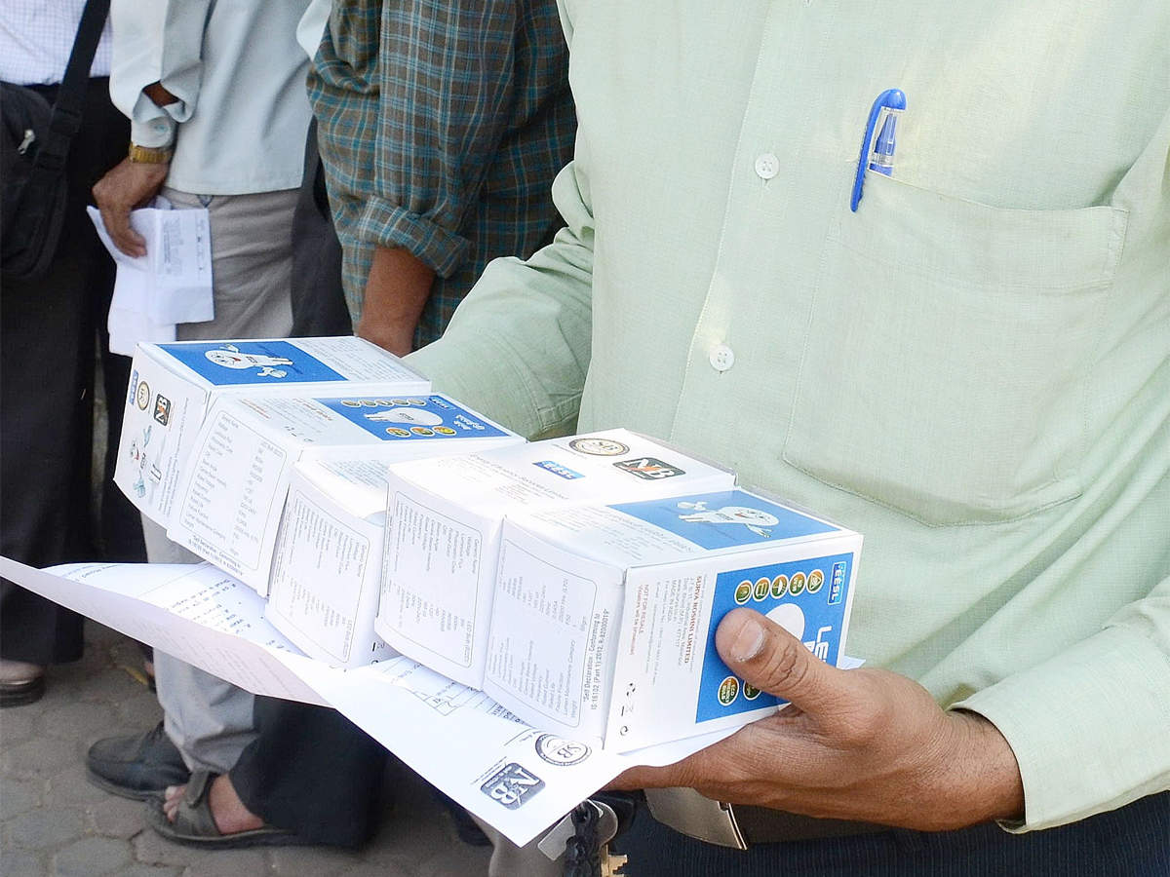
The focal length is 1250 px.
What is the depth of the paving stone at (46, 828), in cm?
281.2
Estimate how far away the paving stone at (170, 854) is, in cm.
277.1
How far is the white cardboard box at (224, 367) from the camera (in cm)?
115.0
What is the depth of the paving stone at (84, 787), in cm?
294.9
